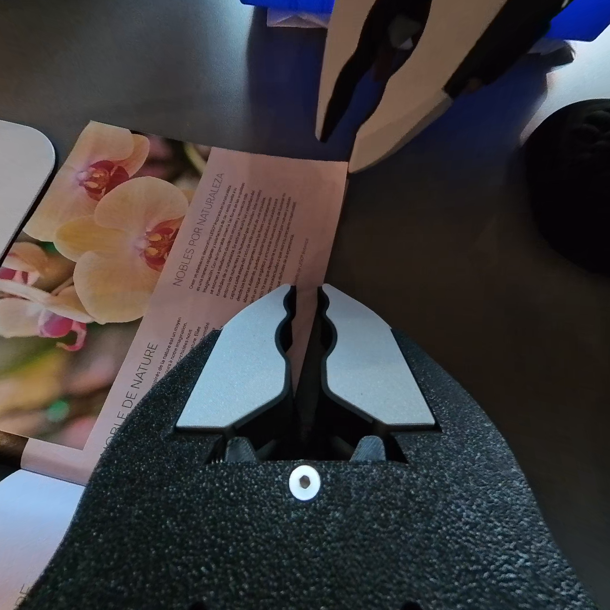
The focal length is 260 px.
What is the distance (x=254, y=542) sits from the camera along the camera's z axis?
4.3 centimetres

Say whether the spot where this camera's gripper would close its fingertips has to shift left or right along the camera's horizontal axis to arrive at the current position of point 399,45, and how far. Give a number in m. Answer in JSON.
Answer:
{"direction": "right", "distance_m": 0.051}

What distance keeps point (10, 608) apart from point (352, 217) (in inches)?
9.16

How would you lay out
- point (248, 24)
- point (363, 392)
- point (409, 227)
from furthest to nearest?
1. point (248, 24)
2. point (409, 227)
3. point (363, 392)

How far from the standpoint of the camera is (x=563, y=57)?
20.2cm

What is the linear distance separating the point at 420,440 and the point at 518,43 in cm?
13.7

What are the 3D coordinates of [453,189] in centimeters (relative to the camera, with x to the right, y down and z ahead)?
(9.7, -7.5, 16.6)

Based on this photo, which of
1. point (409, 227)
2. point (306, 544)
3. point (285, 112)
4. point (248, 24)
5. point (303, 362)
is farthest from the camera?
point (248, 24)

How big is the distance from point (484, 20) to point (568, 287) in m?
0.14

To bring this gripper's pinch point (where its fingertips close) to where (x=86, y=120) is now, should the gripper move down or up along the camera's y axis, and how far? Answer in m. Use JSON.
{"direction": "up", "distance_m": 0.114}

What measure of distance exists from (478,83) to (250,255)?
12.9cm

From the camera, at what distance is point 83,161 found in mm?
162

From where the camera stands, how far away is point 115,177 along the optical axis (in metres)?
0.16

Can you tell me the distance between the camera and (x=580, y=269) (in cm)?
15.4

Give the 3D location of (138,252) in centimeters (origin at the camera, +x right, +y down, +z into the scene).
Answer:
(-9.7, -3.0, 14.8)

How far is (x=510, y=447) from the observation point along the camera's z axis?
0.13m

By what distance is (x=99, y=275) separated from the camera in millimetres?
144

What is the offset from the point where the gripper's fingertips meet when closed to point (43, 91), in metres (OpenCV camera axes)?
(-0.180, -0.137, 0.031)

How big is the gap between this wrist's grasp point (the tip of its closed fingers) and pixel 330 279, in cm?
1.7

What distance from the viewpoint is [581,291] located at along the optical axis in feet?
0.49

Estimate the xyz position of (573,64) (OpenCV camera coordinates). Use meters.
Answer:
(0.210, -0.188, 0.200)

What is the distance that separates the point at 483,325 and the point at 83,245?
23.3 cm

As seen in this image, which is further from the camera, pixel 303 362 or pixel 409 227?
pixel 409 227

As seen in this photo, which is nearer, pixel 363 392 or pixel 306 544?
pixel 306 544

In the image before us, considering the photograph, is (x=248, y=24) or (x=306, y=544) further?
(x=248, y=24)

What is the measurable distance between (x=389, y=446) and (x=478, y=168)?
0.19 meters

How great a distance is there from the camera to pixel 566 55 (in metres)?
0.20
